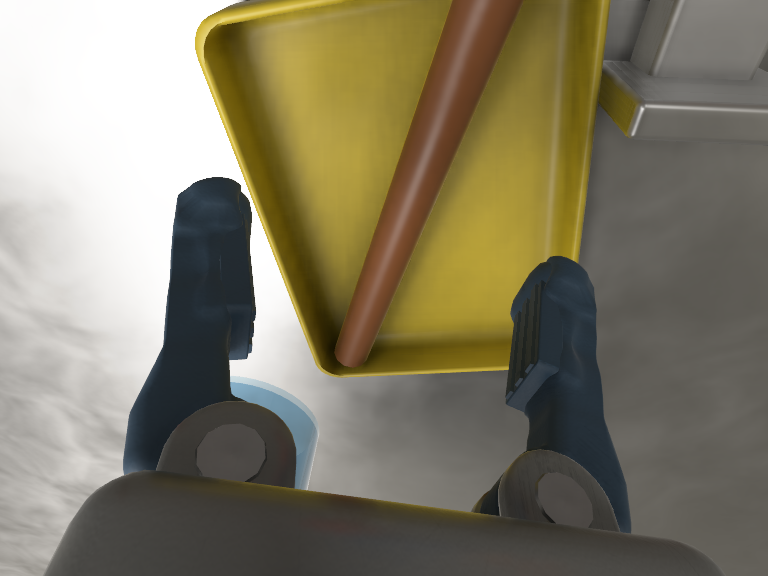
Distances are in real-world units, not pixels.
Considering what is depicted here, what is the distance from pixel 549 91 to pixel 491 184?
35 millimetres

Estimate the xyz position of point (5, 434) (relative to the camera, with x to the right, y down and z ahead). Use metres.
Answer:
(-0.261, 0.101, 0.316)

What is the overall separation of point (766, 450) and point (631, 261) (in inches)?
6.78

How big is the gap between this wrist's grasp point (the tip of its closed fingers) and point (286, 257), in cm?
6.7

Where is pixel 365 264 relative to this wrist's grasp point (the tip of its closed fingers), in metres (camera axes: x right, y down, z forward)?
(-0.009, 0.001, 0.048)

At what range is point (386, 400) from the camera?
258mm

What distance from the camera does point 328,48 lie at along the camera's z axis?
0.142 metres

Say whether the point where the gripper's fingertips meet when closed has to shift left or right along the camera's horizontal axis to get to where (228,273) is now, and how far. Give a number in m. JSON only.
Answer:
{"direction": "left", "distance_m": 0.032}

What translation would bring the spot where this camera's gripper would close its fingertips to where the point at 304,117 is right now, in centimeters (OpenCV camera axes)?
(-2.9, -4.8, 3.4)

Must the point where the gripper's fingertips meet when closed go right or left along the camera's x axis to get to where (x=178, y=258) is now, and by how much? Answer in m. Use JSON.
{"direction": "left", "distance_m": 0.043}

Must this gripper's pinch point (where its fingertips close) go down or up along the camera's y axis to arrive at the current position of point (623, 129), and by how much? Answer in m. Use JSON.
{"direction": "up", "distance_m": 0.031}

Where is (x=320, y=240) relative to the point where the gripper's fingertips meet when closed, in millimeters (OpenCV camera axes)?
(-28, -10, 65)

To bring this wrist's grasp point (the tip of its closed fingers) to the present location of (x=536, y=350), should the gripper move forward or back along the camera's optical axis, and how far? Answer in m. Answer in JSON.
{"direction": "back", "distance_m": 0.025}

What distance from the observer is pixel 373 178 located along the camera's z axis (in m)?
0.169

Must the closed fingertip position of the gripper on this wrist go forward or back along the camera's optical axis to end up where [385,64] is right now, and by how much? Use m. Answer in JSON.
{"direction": "forward", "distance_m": 0.021}

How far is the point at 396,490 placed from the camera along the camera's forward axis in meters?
0.324

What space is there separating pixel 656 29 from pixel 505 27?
0.050 meters

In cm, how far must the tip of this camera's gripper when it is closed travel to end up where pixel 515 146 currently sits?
6.7

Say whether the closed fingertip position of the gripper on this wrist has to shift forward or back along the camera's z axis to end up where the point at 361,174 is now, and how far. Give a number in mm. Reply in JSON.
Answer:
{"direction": "forward", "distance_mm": 45}

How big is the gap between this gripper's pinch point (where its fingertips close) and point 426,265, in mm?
71
